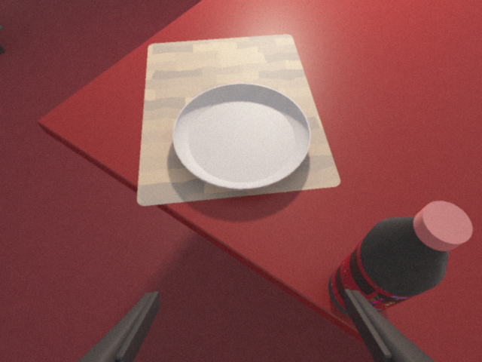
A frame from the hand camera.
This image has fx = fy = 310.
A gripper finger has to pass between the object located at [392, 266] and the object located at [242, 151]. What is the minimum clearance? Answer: 5.1 in
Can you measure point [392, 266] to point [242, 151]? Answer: 10.9 in
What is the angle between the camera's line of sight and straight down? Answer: 32°
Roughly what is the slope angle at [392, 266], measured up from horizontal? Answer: 65°
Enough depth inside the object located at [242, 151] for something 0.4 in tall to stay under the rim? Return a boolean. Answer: True
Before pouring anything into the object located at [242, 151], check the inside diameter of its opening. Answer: 7.9 in
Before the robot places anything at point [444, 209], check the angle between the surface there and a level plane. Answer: 0°
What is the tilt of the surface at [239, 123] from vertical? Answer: 90°
